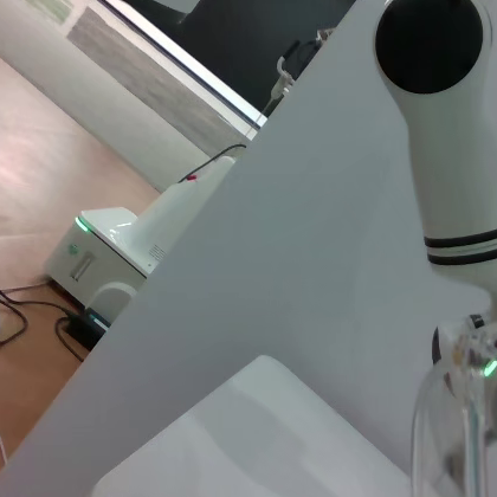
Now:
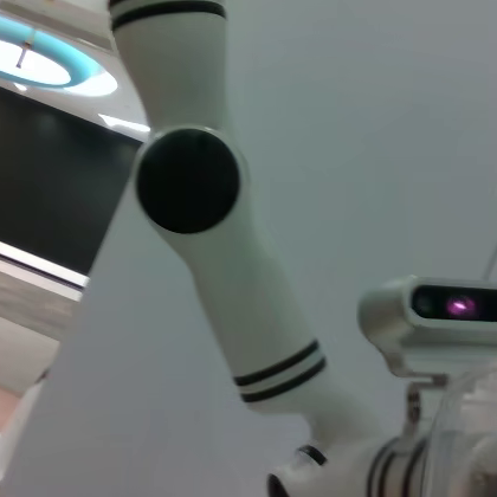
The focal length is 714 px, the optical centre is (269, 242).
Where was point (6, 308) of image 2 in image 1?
[158, 101]
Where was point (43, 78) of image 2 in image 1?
out of view
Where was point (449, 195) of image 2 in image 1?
out of view
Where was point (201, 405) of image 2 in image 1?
[349, 255]
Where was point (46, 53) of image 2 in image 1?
out of view
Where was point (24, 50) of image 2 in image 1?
out of view
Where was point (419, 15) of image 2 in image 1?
out of view
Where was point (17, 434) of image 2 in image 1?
[151, 222]
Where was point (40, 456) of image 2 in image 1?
[195, 254]
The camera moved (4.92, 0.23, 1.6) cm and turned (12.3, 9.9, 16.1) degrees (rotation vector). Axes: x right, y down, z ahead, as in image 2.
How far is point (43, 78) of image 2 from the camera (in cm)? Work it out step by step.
Match in image 1: out of view, so can't triangulate
Depth ≈ 508.1 cm
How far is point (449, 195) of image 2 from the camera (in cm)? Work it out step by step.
Match in image 1: out of view, so can't triangulate
Depth ≈ 75.6 cm
